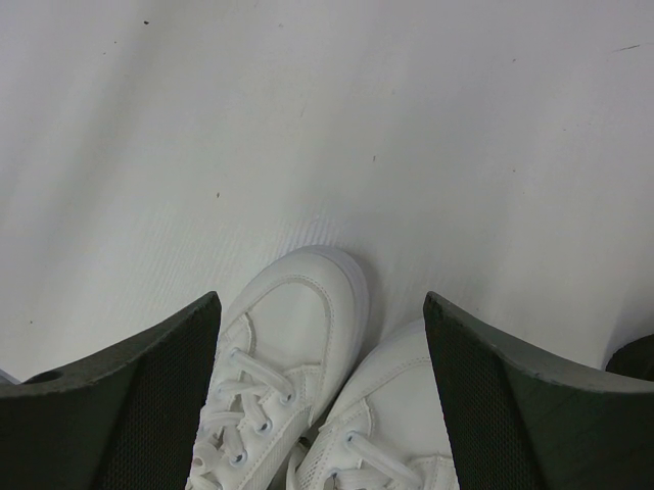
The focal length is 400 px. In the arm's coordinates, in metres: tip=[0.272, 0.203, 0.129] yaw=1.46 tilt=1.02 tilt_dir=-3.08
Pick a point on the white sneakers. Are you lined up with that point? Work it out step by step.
White sneakers: pixel (296, 316)
Spot straight below the gripper: (363, 300)
Gap right in the image ~ -0.034 m
Gap up in the image ~ -0.009 m
Image right, in the arm's axes = (cos(yaw), sin(yaw)) = (cos(1.46), sin(1.46)) = (0.111, 0.994)
Image up, in the arm's axes = (-sin(yaw), cos(yaw)) = (-0.994, 0.111)
Move = gap right * image right + gap up * image up = -0.034 * (0.111, 0.994) + (-0.009) * (-0.994, 0.111) = (0.005, -0.035) m
Target = tip + move = (0.272, 0.203) + (0.005, -0.035) = (0.277, 0.168) m
Distance to move = sqrt(0.005**2 + (-0.035)**2) = 0.035 m
Lined up (within 0.02 m)? 0.035 >= 0.02, so no
